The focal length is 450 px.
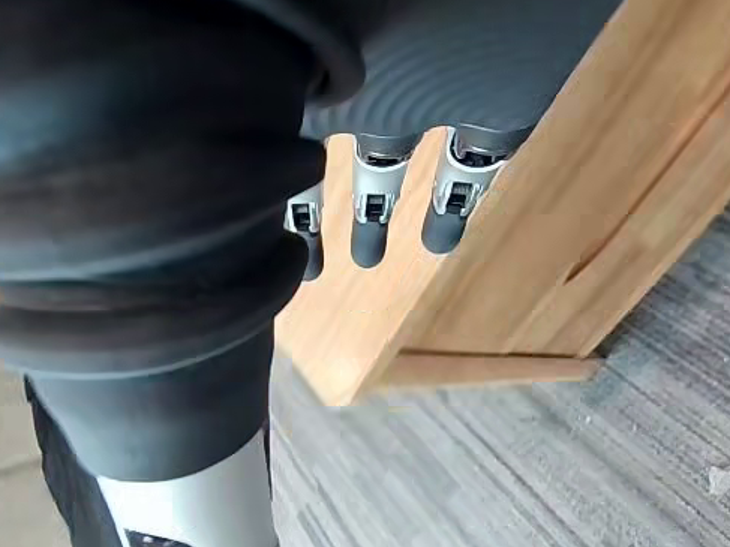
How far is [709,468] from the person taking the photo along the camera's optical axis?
0.513m

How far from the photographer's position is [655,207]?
39.1 centimetres

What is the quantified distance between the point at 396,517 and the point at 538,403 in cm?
31.5

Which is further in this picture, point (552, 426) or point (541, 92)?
point (552, 426)

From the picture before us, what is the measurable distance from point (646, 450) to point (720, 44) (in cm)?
45.0

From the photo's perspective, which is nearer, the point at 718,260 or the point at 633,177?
the point at 633,177

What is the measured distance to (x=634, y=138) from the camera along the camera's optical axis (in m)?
0.297

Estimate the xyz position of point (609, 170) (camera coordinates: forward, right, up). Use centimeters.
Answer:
(30.3, 15.2, 6.4)

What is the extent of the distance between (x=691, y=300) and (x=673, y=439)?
160 mm

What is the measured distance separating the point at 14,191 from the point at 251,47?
29 millimetres

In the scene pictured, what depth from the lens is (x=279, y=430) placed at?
90.5 centimetres

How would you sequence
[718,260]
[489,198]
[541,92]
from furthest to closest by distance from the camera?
[718,260] → [489,198] → [541,92]

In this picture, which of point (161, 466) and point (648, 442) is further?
point (648, 442)

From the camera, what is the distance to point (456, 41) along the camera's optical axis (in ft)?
0.229

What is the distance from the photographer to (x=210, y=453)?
0.225 ft

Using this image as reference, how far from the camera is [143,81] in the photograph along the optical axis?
43 millimetres

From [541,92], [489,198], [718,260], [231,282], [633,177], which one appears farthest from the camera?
[718,260]

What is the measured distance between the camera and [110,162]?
0.147 feet

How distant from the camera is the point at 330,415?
83.8 centimetres

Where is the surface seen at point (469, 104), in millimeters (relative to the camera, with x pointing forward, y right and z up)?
(86, 19, 31)

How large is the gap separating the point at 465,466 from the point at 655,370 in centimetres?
28.7

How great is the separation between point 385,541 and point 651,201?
2.160ft

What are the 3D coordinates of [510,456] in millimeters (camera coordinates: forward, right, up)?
(642, 204, -259)
